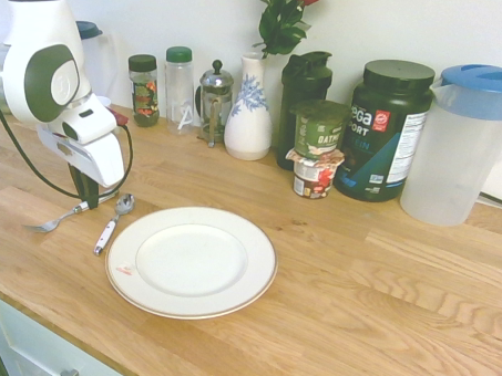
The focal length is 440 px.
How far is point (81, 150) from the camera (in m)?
0.668
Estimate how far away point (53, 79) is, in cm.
51.7
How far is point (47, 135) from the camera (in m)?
0.729
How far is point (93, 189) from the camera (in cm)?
75.3
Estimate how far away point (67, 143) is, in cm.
69.2
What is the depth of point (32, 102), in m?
0.510
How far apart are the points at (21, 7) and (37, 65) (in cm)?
9.0
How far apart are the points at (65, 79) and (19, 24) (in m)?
0.078
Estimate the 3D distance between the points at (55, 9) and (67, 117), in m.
0.136
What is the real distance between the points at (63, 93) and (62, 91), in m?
0.004
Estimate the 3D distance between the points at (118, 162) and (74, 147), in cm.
7.9
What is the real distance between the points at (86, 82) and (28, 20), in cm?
12.2
